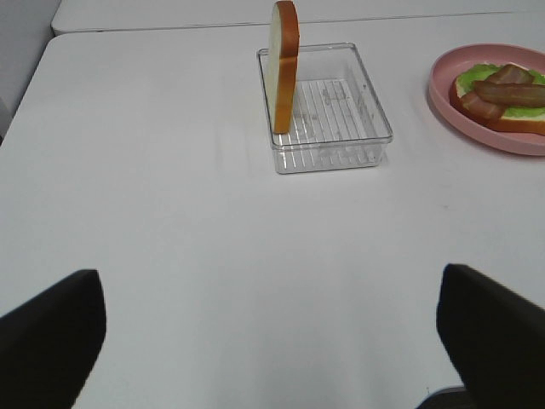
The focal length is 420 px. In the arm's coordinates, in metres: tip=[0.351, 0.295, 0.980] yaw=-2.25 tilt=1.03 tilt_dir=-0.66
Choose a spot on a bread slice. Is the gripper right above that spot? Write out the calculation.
Bread slice: at (281, 74)
Going straight down, the gripper lands: below the picture
Offset right in the picture ≈ 0.011 m
Offset up in the picture ≈ 0.333 m
Picture right, in the arm's axes = (cos(yaw), sin(yaw)) = (cos(-2.25), sin(-2.25)) = (-0.628, -0.778)
Picture up, in the arm's axes = (-sin(yaw), cos(yaw)) = (0.778, -0.628)
Move = offset right × picture right + offset up × picture up = 0.011 × (-0.628, -0.778) + 0.333 × (0.778, -0.628) = (0.252, -0.218) m
New position = tip + move = (0.351, 0.295) + (0.252, -0.218) = (0.603, 0.077) m
Length of the move = √(0.252² + (-0.218)²) = 0.333 m
Lined up (within 0.02 m)? 0.333 ≥ 0.02, so no
